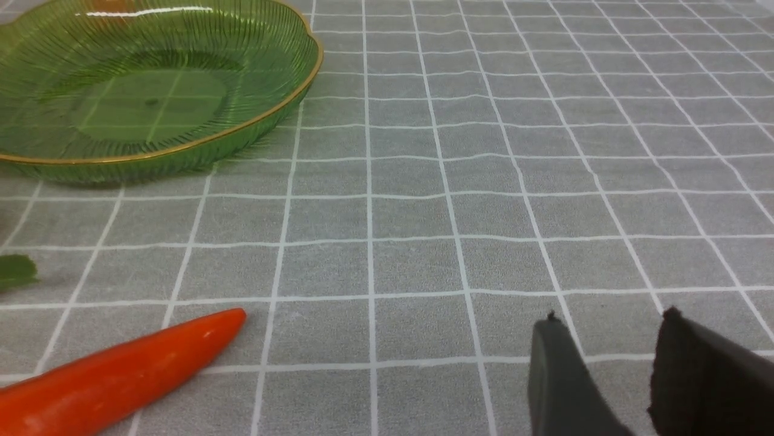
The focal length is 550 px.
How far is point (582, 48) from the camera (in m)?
0.476
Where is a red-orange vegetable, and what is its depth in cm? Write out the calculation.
Position in the image: (71, 401)
Edge pixels: (112, 347), (136, 409)
Span in pixels = √((136 - 112)² + (409 - 347)²) = 66 px
Real span ≈ 2.6 cm
Distance from the camera = focal length · real span / span in pixels = 550 · 2.6 / 66 = 21.7 cm
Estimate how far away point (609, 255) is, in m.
0.297
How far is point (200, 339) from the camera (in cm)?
23.1
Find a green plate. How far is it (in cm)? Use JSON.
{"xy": [149, 83], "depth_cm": 41.1}
